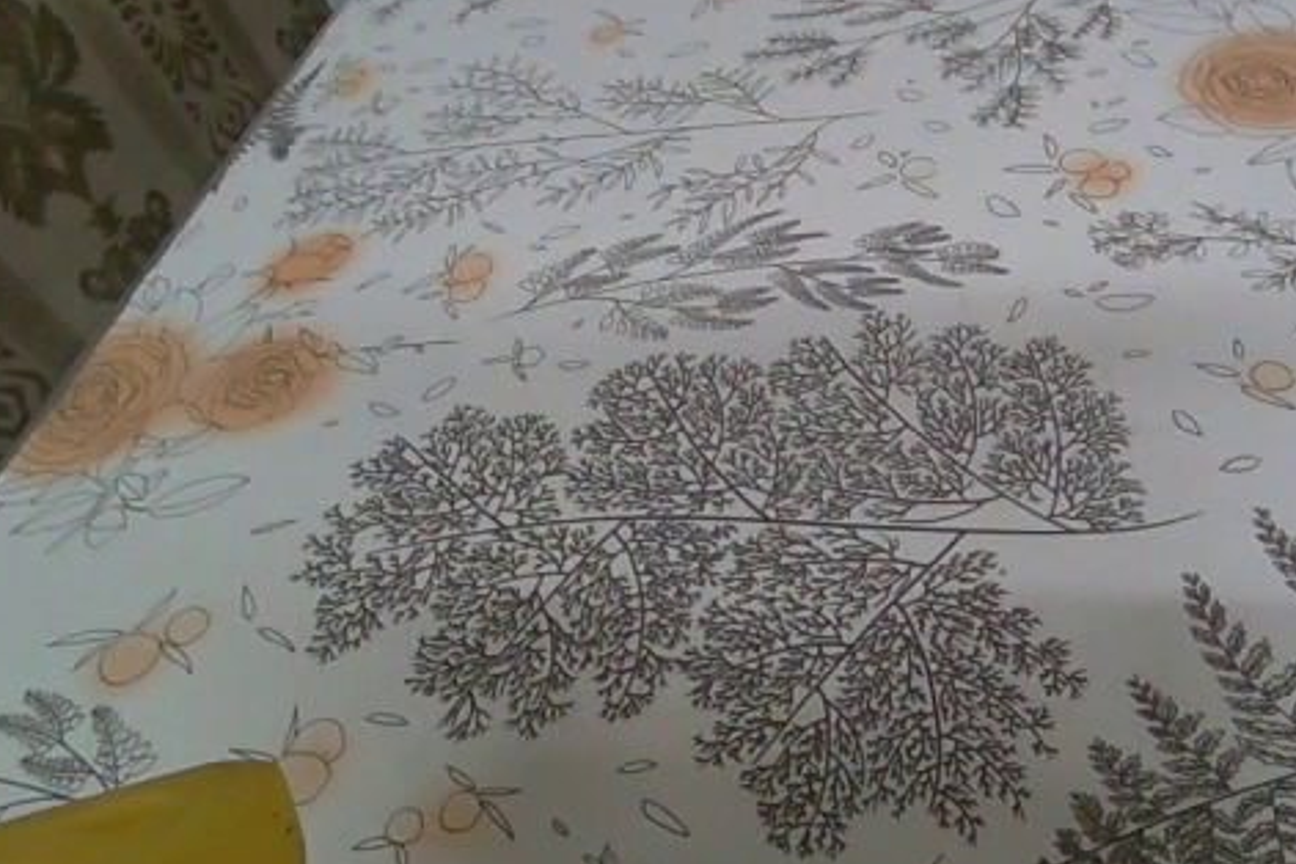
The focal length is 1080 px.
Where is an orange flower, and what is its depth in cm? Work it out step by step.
Pixel: (125, 389)
Edges: (59, 475), (171, 332)
Apparent size = √((171 - 59)² + (475 - 332)²) = 182 px
Physical size ≈ 4.1 cm
Depth = focal length × physical size / apparent size = 1080 × 4.1 / 182 = 24.3 cm
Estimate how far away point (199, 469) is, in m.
0.224
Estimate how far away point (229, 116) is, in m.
0.398
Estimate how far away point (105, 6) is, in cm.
34.6
